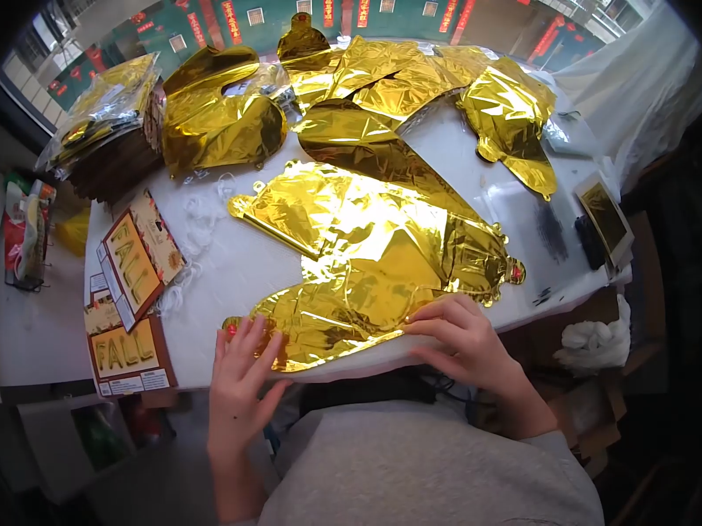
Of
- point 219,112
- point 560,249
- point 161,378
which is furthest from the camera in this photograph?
point 560,249

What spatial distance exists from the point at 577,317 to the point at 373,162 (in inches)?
27.47

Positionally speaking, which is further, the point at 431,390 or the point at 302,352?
the point at 431,390

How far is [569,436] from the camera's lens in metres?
0.56

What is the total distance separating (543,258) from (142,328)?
2.148ft

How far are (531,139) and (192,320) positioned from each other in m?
0.67

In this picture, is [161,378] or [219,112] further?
[219,112]

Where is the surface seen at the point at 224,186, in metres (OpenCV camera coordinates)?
(-0.193, -0.119, 0.368)

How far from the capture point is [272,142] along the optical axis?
1.249 feet

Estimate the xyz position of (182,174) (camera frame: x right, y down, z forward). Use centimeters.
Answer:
(-28.4, -15.3, 37.6)

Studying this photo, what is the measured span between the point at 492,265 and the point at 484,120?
0.910 feet

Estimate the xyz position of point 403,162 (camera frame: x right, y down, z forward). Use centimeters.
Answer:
(7.6, -14.8, 37.1)

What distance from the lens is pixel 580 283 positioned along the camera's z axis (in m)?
0.37

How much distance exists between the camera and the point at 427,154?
0.41 meters

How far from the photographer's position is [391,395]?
394 mm

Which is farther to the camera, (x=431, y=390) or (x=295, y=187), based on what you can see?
(x=431, y=390)

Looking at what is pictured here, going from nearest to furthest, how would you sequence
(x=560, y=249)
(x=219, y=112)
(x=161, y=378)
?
(x=161, y=378)
(x=219, y=112)
(x=560, y=249)

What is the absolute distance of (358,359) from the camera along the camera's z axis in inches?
13.15

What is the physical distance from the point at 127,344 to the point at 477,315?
1.636 feet

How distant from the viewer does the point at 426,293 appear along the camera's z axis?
35.5cm

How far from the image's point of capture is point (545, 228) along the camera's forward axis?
0.39 metres

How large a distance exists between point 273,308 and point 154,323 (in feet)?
0.63

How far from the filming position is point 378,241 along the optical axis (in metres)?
0.36
